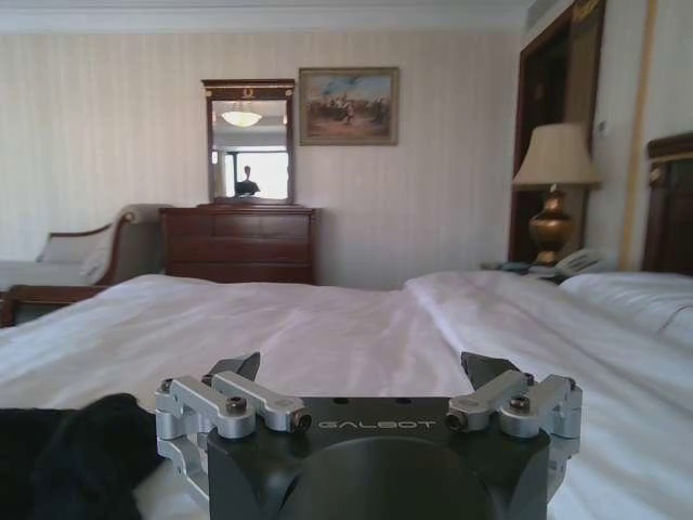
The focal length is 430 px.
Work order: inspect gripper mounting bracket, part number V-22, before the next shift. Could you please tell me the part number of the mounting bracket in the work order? V-22
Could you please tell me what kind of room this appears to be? A hotel room or bedroom
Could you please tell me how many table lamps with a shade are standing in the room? There is one table lamp.
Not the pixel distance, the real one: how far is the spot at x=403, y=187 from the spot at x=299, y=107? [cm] 107
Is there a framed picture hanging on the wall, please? Yes, there is.
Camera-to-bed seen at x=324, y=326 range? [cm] 103
